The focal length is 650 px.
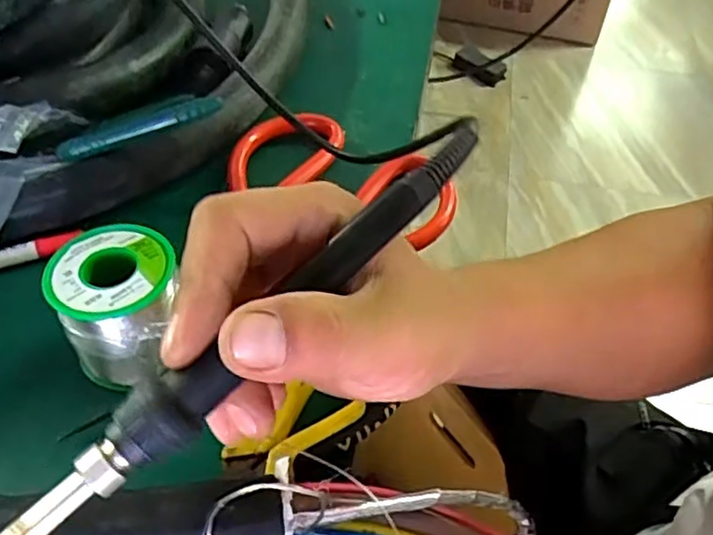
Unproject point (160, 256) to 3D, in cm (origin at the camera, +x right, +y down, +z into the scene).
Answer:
(-8.6, -0.5, 28.7)

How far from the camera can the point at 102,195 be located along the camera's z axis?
1.191 ft

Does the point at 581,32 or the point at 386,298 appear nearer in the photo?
the point at 386,298

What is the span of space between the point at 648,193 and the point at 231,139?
5.041 feet

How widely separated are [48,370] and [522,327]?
0.714ft

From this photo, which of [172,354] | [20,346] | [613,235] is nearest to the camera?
[172,354]

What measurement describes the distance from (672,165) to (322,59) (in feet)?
5.425

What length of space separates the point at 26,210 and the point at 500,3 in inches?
80.84

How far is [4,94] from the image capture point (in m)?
0.364

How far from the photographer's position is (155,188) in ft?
1.237

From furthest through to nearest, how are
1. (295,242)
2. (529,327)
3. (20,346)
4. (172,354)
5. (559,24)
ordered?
(559,24)
(20,346)
(529,327)
(295,242)
(172,354)

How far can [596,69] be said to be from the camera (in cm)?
209.2

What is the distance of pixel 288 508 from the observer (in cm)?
23.6

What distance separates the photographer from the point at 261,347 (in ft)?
0.576

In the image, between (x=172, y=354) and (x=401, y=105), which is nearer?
(x=172, y=354)

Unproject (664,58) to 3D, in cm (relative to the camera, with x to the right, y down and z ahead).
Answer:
(101.3, -68.5, 214.3)

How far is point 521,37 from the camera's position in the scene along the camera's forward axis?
7.064ft

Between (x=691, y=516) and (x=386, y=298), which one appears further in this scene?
(x=691, y=516)

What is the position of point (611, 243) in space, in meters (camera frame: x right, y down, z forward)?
(0.133, -0.013, 0.339)

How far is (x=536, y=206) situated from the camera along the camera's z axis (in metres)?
1.669

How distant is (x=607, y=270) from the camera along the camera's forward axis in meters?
0.312

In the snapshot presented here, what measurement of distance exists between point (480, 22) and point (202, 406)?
7.037 ft

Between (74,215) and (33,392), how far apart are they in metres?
0.108
